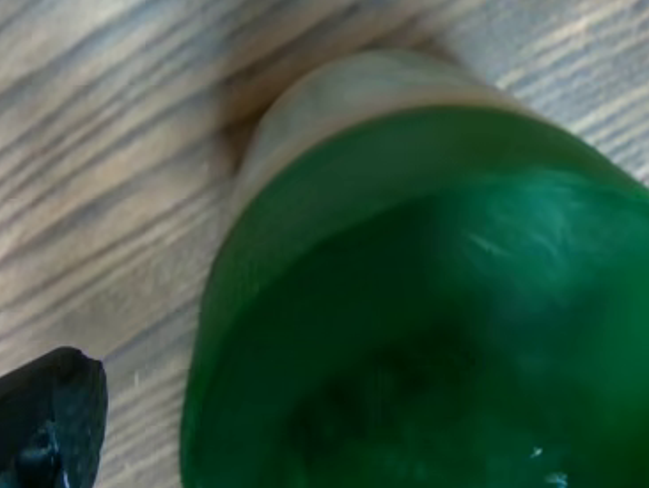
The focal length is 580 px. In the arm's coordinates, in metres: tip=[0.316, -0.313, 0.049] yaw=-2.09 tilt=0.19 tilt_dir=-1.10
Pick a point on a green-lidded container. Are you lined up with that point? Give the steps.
Green-lidded container: pixel (481, 334)
Going straight down, the gripper lands at: (348, 248)
Error right in the image ≈ 0.008 m
Error up in the image ≈ 0.028 m, ignoring height (the point only appears below the landing spot because of the viewpoint)
Image right, in the arm's axes = (cos(yaw), sin(yaw)) = (cos(-2.09), sin(-2.09)) = (-0.496, -0.868)
Image up, in the arm's axes = (-sin(yaw), cos(yaw)) = (0.868, -0.496)
Move = error right × image right + error up × image up = 0.008 × (-0.496, -0.868) + 0.028 × (0.868, -0.496) = (0.020, -0.021) m
New position = tip + move = (0.316, -0.313) + (0.020, -0.021) = (0.336, -0.334) m
Length of the move = √(0.020² + (-0.021)²) = 0.029 m
Lined up (within 0.02 m)? 0.029 ≥ 0.02, so no
